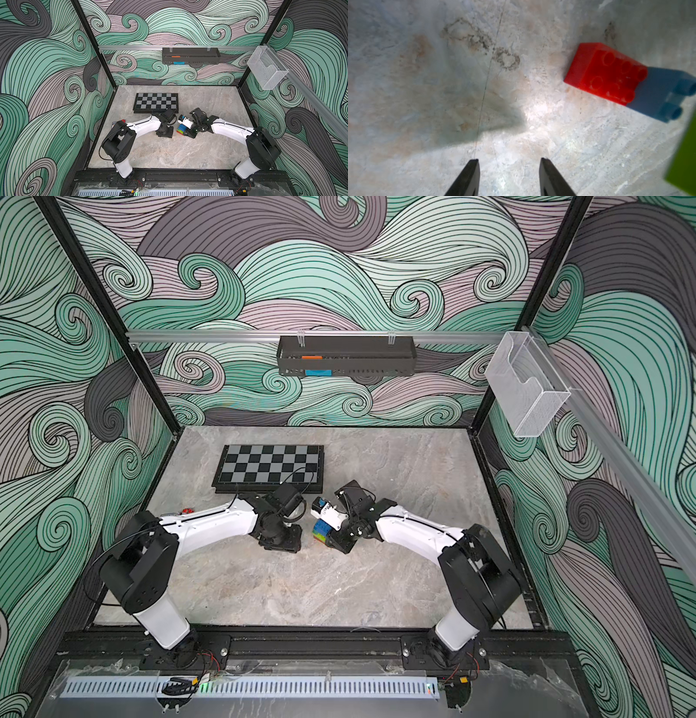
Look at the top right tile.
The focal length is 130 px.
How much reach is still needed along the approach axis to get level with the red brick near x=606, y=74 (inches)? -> 1.0 inches
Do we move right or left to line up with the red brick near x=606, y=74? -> Right
